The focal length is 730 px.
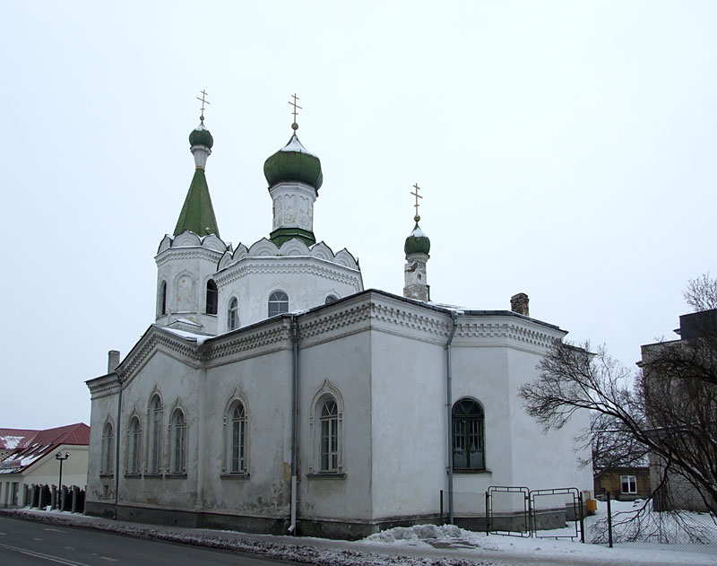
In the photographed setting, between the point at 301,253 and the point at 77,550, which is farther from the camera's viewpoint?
the point at 301,253

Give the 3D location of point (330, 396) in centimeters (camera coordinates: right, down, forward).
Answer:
(-67, 270, 1728)

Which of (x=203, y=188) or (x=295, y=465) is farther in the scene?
(x=203, y=188)

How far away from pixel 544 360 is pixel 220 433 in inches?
352

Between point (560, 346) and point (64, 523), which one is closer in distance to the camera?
point (560, 346)

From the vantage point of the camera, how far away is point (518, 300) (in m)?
20.6

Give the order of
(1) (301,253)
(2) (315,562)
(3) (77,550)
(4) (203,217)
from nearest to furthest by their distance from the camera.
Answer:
(2) (315,562)
(3) (77,550)
(1) (301,253)
(4) (203,217)

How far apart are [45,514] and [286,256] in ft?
48.5

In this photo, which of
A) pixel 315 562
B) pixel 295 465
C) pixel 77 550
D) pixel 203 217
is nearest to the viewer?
pixel 315 562

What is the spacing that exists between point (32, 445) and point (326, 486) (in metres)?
38.9

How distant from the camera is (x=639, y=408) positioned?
13.8m

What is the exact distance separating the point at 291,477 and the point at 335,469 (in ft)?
4.32

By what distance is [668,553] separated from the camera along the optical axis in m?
12.5

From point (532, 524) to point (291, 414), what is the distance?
20.6 feet

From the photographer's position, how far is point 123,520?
2416 centimetres

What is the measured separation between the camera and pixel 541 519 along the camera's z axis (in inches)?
683

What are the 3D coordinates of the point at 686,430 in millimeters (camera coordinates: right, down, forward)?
(5694, 2555, 12648)

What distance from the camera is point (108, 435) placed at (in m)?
27.2

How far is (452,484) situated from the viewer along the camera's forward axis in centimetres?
1702

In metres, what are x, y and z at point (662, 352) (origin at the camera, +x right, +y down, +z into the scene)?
(5.67, 1.29, 13.57)

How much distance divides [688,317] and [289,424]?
9.60 m

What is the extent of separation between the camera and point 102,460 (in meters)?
27.0

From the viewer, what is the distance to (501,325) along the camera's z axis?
706 inches
